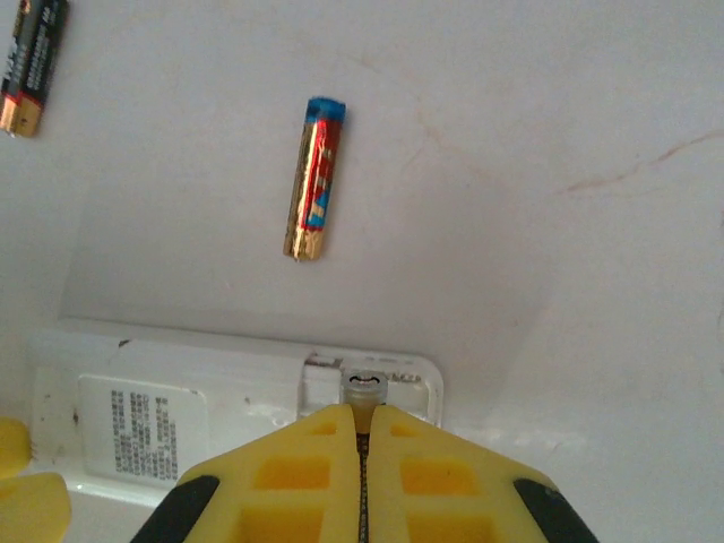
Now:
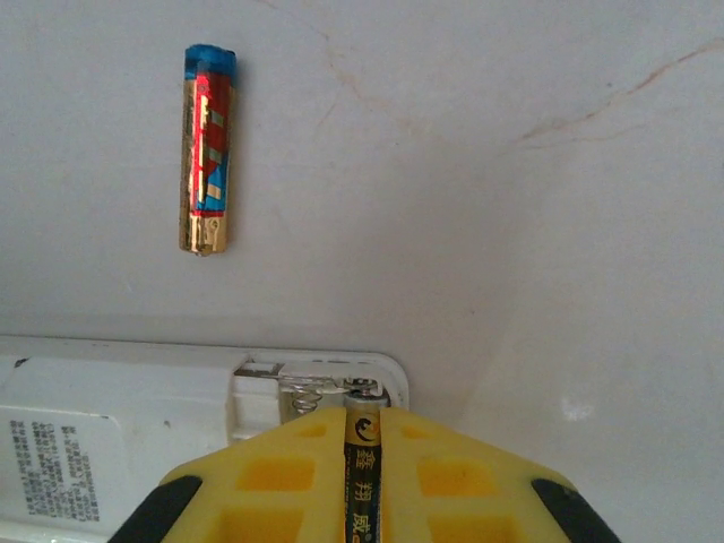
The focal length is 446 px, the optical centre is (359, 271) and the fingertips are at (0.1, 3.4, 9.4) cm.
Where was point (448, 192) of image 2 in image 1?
[503, 226]
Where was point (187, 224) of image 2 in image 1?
[293, 235]
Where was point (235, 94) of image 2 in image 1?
[342, 136]
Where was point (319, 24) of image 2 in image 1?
[413, 88]
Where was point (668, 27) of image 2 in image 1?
[684, 117]
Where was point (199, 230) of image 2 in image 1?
[303, 240]
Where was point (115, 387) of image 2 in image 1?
[207, 367]
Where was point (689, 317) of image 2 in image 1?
[688, 339]
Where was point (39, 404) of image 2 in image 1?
[138, 378]
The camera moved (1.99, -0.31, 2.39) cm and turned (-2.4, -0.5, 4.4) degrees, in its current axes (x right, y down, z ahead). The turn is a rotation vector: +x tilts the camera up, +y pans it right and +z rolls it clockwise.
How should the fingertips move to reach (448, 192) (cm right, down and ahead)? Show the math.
In image 1: (503, 226)
Lens distortion: small
With the camera's turn undone = (503, 226) rotated by (2.4, 0.5, -4.4) degrees = (503, 196)
Disparity in x = 503 - 448 = 55 px
Pixels from centre = 503 - 359 = 144 px
Depth = (focal length * move right - pixels from centre * move ahead) / disparity = (446 * 1.99 - 144 * 2.39) / 55 = (887.54 - 344.16) / 55 = 543.38 / 55 = 9.9 cm
Right of the camera = (x - centre x) * depth / focal length = (448 - 359) * 9.9 / 446 = 2.0 cm
Down from the camera = (y - centre y) * depth / focal length = (192 - 271) * 9.9 / 446 = -1.8 cm
From the fingertips = (right, down, depth) - fingertips = (2.0, -1.8, 9.9) - (0.1, 3.4, 9.4) = (1.9, -5.2, 0.5) cm
Between the fingers? no
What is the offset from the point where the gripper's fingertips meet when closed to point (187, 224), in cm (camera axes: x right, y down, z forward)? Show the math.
In image 1: (293, 235)
Lens distortion: small
With the camera's turn undone = (293, 235) rotated by (2.4, 0.5, -4.4) degrees = (293, 221)
Disparity in x = 293 - 187 = 106 px
Pixels from centre = 293 - 359 = -66 px
Depth = (focal length * move right - pixels from centre * move ahead) / disparity = (446 * 1.99 - (-66) * 2.39) / 106 = (887.54 - (-157.74)) / 106 = 1045.28 / 106 = 9.9 cm
Right of the camera = (x - centre x) * depth / focal length = (187 - 359) * 9.9 / 446 = -3.8 cm
Down from the camera = (y - centre y) * depth / focal length = (224 - 271) * 9.9 / 446 = -1.0 cm
From the fingertips = (right, down, depth) - fingertips = (-3.8, -1.0, 9.9) - (0.1, 3.4, 9.4) = (-3.9, -4.4, 0.5) cm
Between the fingers? no
